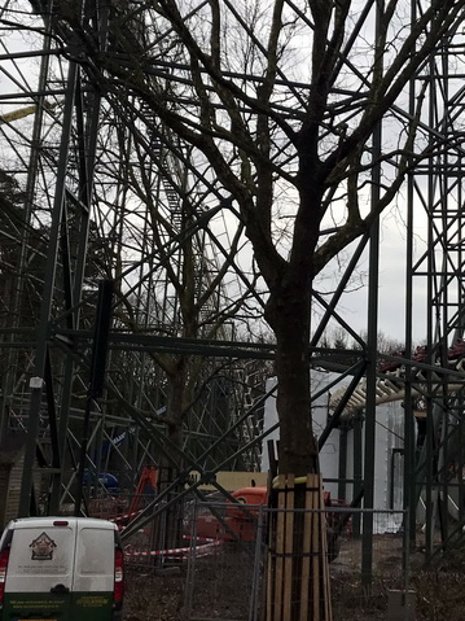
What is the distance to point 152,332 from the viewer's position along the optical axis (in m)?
24.0

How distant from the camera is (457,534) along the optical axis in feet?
79.2

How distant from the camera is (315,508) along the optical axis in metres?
13.3

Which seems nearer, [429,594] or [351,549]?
[429,594]

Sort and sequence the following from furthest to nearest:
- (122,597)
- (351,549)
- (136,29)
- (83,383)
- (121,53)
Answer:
(351,549)
(83,383)
(136,29)
(121,53)
(122,597)

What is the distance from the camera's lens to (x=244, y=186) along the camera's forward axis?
14009 millimetres

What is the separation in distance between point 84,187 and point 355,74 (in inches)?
163

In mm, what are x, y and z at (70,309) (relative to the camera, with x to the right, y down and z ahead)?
(-2194, -36, 15942)

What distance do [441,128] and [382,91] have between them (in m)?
9.81

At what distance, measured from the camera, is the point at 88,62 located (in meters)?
13.9

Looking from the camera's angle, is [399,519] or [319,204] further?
[399,519]

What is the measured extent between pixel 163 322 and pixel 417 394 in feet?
22.6

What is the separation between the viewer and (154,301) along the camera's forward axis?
2986 centimetres

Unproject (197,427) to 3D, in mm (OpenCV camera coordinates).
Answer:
(-924, 3128, 31934)

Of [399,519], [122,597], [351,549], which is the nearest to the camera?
[122,597]

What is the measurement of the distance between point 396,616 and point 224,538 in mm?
2401

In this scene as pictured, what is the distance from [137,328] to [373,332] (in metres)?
8.27

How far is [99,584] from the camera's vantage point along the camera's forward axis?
1232 cm

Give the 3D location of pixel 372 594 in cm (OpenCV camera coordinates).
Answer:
(204, 408, 1707)

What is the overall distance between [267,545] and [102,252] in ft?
38.1

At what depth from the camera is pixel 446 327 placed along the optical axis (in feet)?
77.8

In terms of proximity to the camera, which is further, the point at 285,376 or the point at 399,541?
the point at 399,541

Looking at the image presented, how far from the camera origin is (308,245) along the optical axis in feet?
43.8
